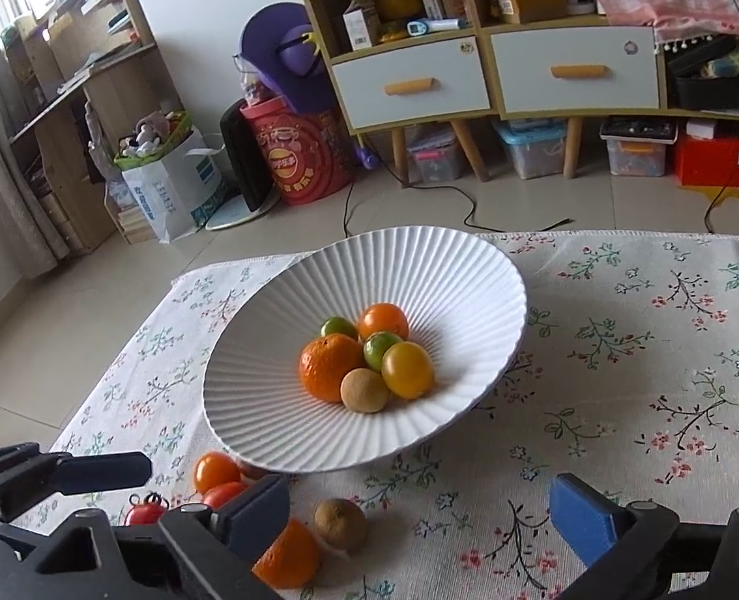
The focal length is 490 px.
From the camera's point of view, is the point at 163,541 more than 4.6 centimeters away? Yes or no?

Yes

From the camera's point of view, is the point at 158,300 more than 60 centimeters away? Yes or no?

Yes

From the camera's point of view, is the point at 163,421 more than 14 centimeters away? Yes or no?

Yes

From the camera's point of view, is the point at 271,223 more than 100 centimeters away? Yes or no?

Yes

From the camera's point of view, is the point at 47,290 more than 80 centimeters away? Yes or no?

Yes

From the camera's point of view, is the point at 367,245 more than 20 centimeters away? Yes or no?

Yes

